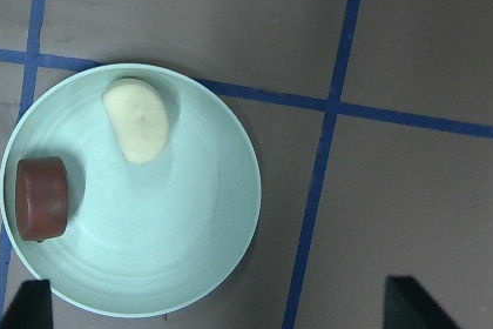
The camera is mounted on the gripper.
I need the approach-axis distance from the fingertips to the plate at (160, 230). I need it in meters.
0.274 metres.
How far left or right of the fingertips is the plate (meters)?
Left: 0.022 metres.
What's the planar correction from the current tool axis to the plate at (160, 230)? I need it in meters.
Left: 0.022 metres, down: 0.081 metres.
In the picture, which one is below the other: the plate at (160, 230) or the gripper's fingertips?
The gripper's fingertips.
